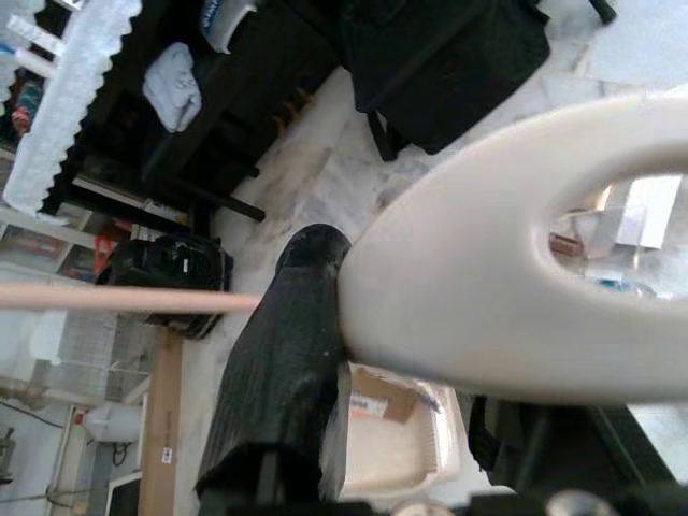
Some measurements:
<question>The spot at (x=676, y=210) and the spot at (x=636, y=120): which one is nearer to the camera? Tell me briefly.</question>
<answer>The spot at (x=636, y=120).</answer>
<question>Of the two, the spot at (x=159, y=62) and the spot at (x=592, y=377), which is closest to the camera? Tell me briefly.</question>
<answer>I'd say the spot at (x=592, y=377).</answer>
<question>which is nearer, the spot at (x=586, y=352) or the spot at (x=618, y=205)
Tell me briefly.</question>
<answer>The spot at (x=586, y=352) is nearer the lens.</answer>
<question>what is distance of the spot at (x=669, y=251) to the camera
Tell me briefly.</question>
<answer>Estimated at 63.5 centimeters.</answer>
